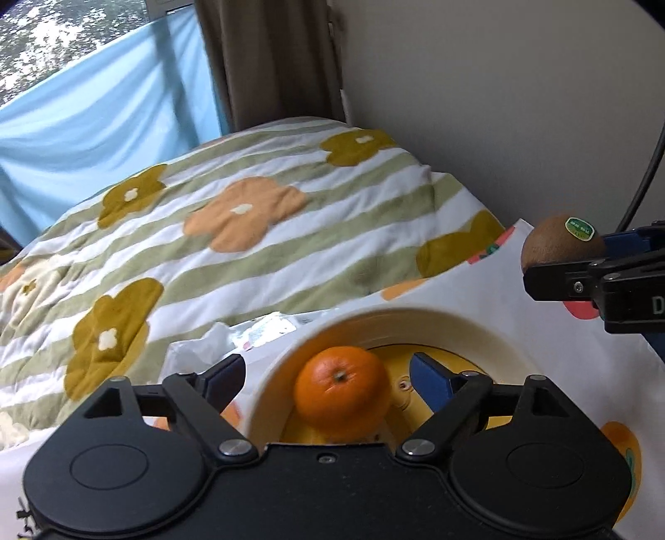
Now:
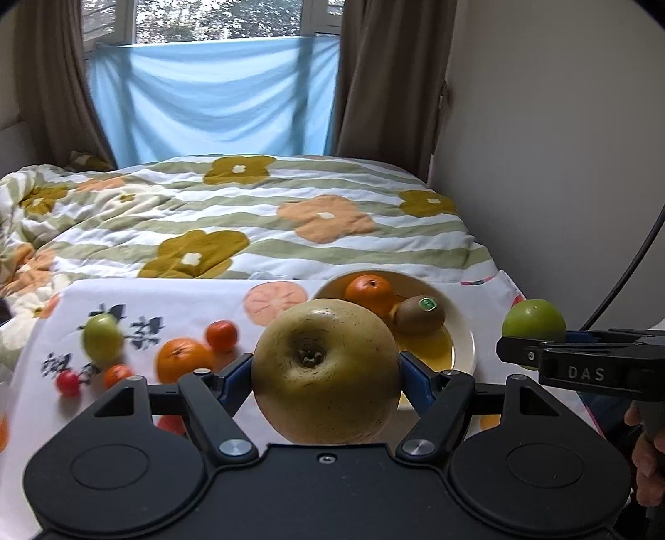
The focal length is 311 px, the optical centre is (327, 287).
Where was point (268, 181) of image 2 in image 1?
[165, 194]
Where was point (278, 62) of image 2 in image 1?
[136, 59]
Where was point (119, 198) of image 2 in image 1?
[22, 292]
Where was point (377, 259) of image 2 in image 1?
[324, 242]
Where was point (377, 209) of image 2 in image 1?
[301, 175]
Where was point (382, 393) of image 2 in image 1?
moved
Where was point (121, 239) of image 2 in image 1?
[38, 343]
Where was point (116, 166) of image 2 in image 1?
[21, 248]
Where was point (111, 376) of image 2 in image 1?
out of view
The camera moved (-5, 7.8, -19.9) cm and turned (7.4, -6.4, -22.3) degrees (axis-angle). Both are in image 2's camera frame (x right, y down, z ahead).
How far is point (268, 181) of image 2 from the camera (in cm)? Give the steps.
Same point in image 1: (165, 194)
Lens distortion: too large to triangulate
Estimated depth ≈ 106.7 cm
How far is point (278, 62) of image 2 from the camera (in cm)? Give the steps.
Same point in image 1: (136, 59)
Lens distortion: too large to triangulate
Estimated depth ≈ 120.2 cm
